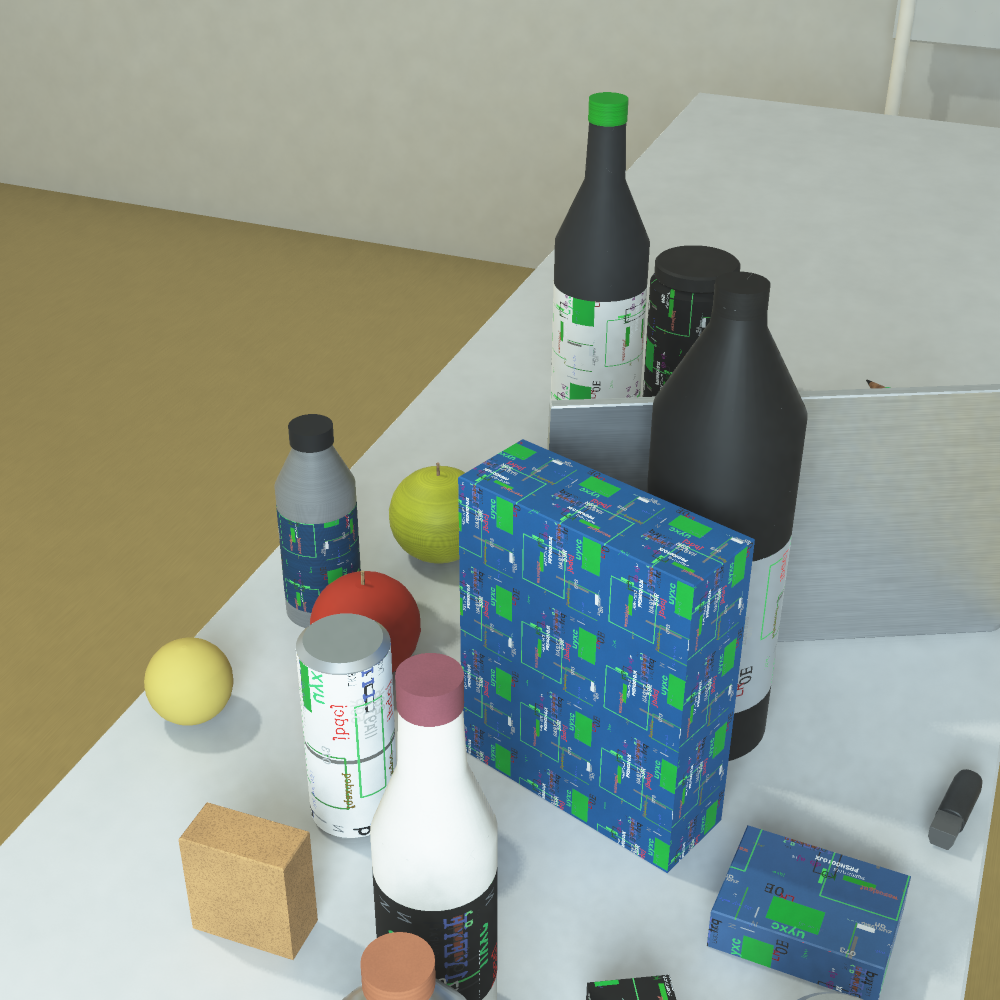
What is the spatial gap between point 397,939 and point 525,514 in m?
0.27

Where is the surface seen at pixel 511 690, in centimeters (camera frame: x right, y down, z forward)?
(0.7, 11.4, 86.5)

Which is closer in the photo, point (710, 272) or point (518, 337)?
point (710, 272)

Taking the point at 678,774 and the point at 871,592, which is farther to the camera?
the point at 871,592

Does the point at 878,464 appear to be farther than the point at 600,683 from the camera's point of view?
Yes

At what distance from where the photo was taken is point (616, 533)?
2.516 ft

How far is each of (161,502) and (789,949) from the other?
2037 millimetres

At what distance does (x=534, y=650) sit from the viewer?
0.83 meters

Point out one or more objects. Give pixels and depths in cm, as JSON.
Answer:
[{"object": "bottle", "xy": [314, 516], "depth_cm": 97.9}, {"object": "box", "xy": [249, 880], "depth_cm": 76.2}]

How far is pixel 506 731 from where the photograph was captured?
0.89 meters

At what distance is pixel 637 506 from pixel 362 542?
383 mm

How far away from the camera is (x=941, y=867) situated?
2.769 ft

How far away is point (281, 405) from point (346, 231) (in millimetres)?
881

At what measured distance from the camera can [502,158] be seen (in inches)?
134.42

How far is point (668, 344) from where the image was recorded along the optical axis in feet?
4.08

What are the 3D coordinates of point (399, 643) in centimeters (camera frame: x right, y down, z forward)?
(-6.6, 9.5, 95.4)

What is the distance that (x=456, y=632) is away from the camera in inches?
40.54

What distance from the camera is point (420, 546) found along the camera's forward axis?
1.07 metres
